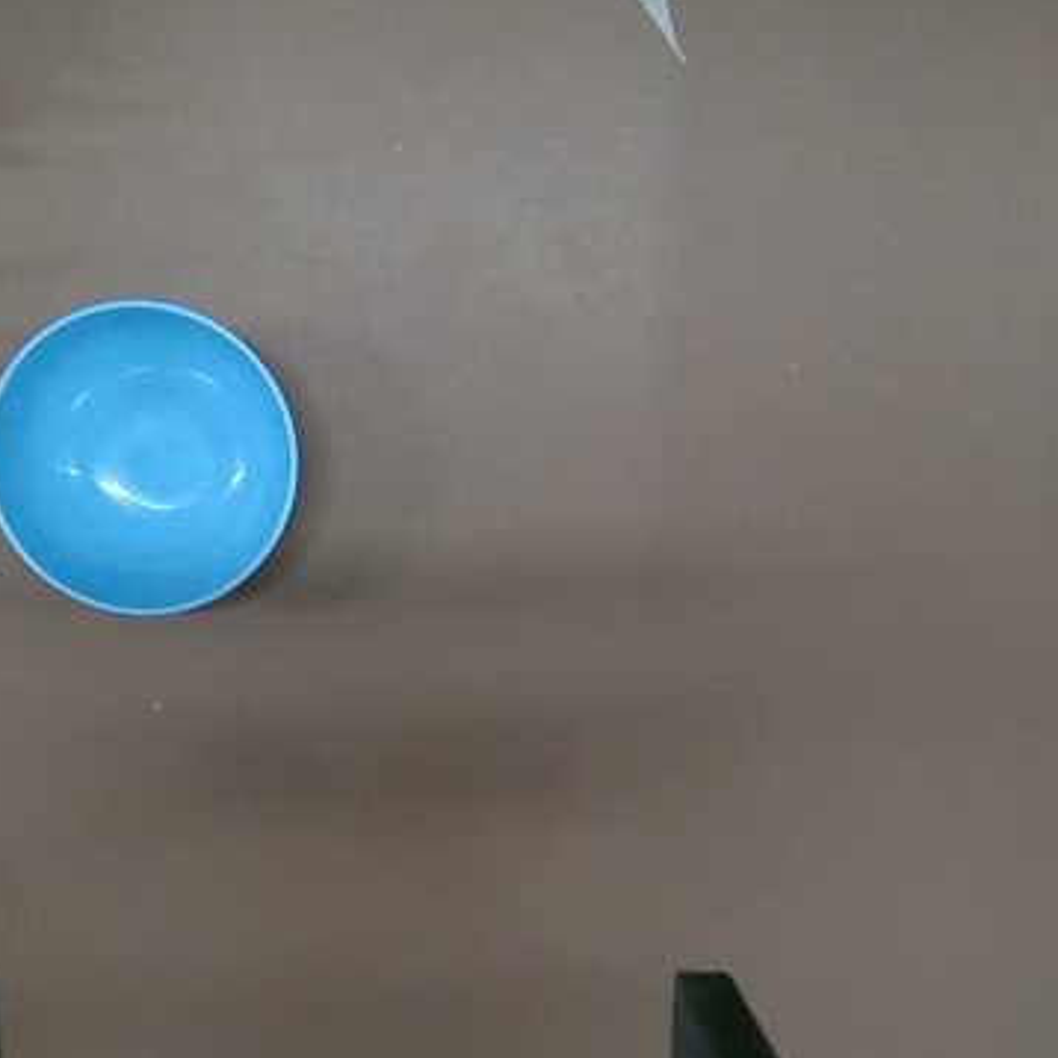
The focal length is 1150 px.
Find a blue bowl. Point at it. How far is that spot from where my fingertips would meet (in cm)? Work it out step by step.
Where the fingertips would meet: at (339, 998), depth: about 16.4 cm
Blue bowl: at (140, 459), depth: about 52.9 cm
Forward = object depth - fingertip depth = 52.9 - 16.4 = 36.5 cm
Right of the fingertips: about -11.5 cm
Down from the fingertips: about -11.1 cm
Total distance = sqrt(forward^2 + right^2 + down^2) = sqrt(36.5^2 + (-11.5)^2 + (-11.1)^2) = 39.8 cm
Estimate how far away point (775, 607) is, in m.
0.554
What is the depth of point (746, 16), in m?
0.509
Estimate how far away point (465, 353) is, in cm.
53.4
